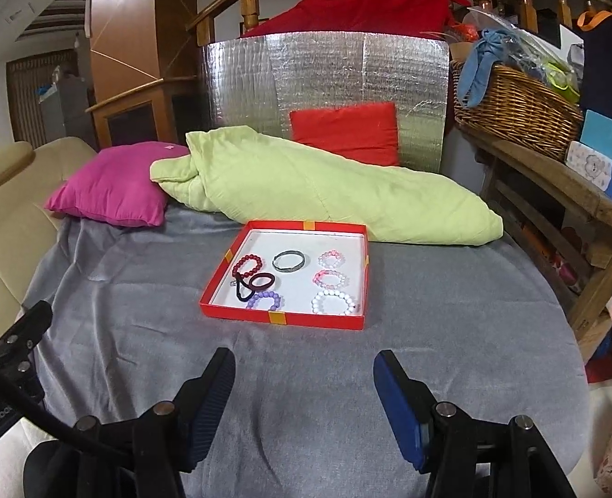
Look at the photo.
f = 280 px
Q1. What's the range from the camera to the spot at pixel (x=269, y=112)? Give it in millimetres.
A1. Approximately 1079 millimetres.

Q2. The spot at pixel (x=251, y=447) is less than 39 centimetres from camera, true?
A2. Yep

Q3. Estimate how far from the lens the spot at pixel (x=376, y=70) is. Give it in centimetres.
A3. Roughly 91.7 centimetres from the viewpoint.

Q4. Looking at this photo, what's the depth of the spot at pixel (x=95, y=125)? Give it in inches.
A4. I'd estimate 36.2 inches.

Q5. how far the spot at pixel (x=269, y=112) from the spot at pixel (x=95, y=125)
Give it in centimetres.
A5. Looks like 79.9 centimetres.

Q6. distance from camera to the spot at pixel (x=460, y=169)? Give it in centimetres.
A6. Estimated at 109.0 centimetres.

